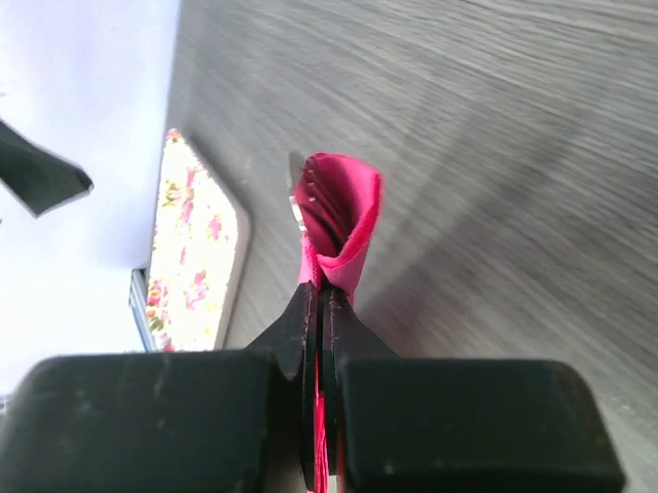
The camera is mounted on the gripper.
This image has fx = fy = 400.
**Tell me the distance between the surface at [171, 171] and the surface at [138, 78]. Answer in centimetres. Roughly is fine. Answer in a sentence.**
In the real scene, the surface at [171, 171] and the surface at [138, 78] are separated by 16 cm, point to point.

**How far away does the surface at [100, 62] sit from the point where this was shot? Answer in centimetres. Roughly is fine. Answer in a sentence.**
The surface at [100, 62] appears at a camera distance of 50 cm.

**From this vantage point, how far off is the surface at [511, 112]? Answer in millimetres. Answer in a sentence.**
The z-distance from the camera to the surface at [511, 112] is 158 mm.

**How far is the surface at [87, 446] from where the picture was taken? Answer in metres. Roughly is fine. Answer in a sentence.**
The surface at [87, 446] sits 0.03 m from the camera.

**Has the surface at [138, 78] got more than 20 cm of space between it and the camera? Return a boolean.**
true

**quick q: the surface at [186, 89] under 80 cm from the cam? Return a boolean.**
true

